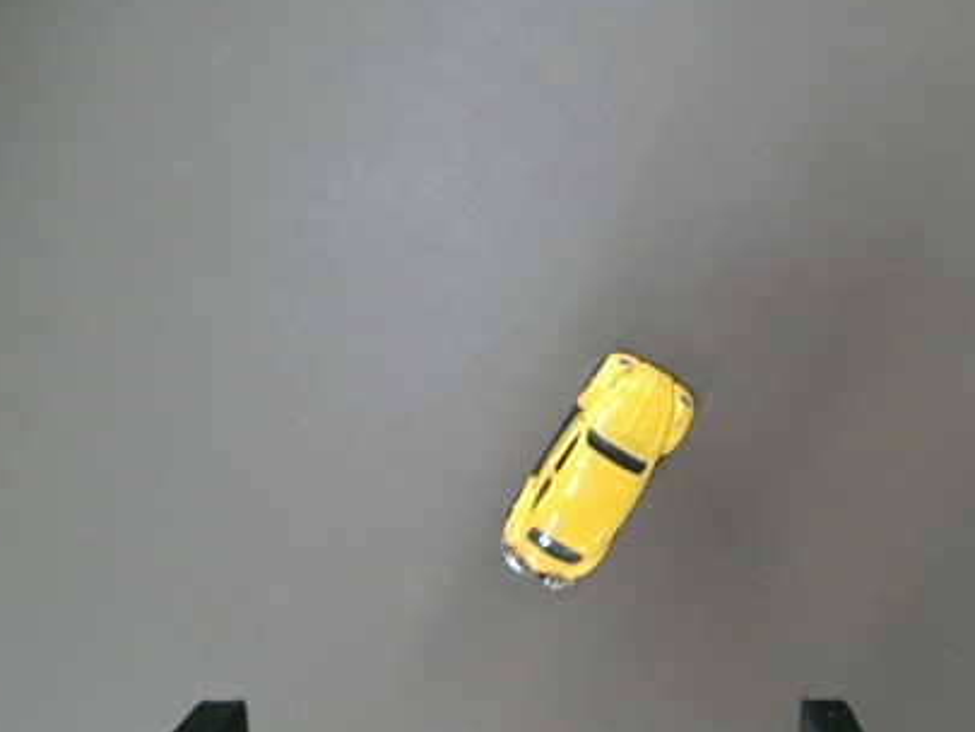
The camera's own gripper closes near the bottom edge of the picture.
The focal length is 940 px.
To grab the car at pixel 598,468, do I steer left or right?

right

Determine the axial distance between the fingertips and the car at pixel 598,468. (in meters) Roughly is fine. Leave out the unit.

0.24

